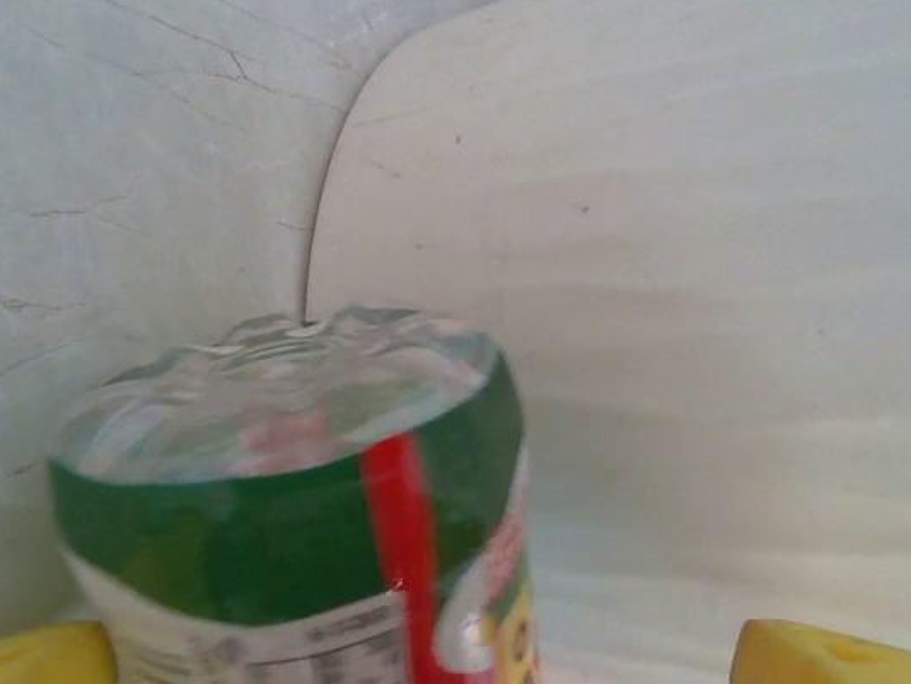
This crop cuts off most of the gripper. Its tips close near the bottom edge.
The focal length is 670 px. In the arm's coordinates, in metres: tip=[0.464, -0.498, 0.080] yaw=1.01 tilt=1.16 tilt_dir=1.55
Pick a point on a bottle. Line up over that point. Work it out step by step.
Bottle: pixel (292, 498)
Spot straight below the gripper: (422, 656)
Gap right in the image ≈ -0.030 m
Gap up in the image ≈ 0.025 m
Image right, in the arm's axes = (cos(yaw), sin(yaw)) = (cos(1.01), sin(1.01)) = (0.532, 0.847)
Image up, in the arm's axes = (-sin(yaw), cos(yaw)) = (-0.847, 0.532)
Move = gap right * image right + gap up * image up = -0.030 * (0.532, 0.847) + 0.025 * (-0.847, 0.532) = (-0.037, -0.012) m
Goal = tip + move = (0.464, -0.498) + (-0.037, -0.012) = (0.427, -0.510) m
Distance to move = sqrt((-0.037)^2 + (-0.012)^2) = 0.039 m
Lined up before the move (within 0.02 m)? 0.039 >= 0.02, so no
